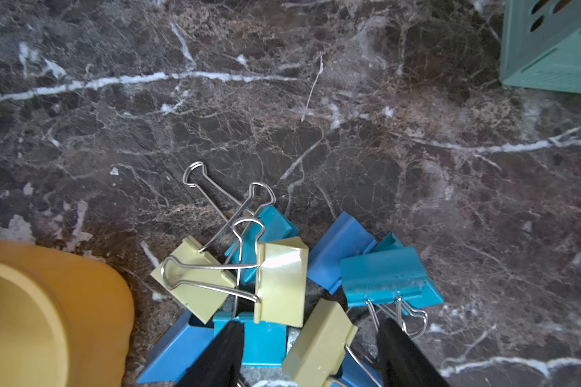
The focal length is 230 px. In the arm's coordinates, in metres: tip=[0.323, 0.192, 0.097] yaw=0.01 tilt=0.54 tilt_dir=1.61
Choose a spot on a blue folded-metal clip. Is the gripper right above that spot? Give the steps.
Blue folded-metal clip: pixel (265, 335)
Going straight down, the gripper lands at: (310, 281)
Error right in the picture ≈ -0.030 m
Error up in the picture ≈ -0.030 m
Picture right, in the arm's axes = (cos(yaw), sin(yaw)) = (cos(0.01), sin(0.01)) = (1.000, 0.010)
Picture up, in the arm's axes = (-sin(yaw), cos(yaw)) = (-0.010, 1.000)
Move = error right × picture right + error up × picture up = -0.030 × (1.000, 0.010) + (-0.030) × (-0.010, 1.000) = (-0.030, -0.030) m
New position = tip + move = (0.323, 0.192) + (-0.030, -0.030) = (0.293, 0.162) m
Length of the move = √((-0.030)² + (-0.030)²) = 0.042 m
Lined up (within 0.02 m)? 0.042 ≥ 0.02, so no
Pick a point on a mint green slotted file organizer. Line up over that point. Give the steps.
Mint green slotted file organizer: pixel (568, 41)
Going straight down, the gripper lands at: (310, 281)
Error right in the picture ≈ 0.154 m
Error up in the picture ≈ 0.146 m
Picture right, in the arm's axes = (cos(yaw), sin(yaw)) = (cos(0.01), sin(0.01)) = (1.000, 0.010)
Picture up, in the arm's axes = (-sin(yaw), cos(yaw)) = (-0.010, 1.000)
Move = error right × picture right + error up × picture up = 0.154 × (1.000, 0.010) + 0.146 × (-0.010, 1.000) = (0.153, 0.148) m
New position = tip + move = (0.323, 0.192) + (0.153, 0.148) = (0.476, 0.340) m
Length of the move = √(0.153² + 0.148²) = 0.213 m
Already lined up (within 0.02 m)? 0.213 ≥ 0.02, so no
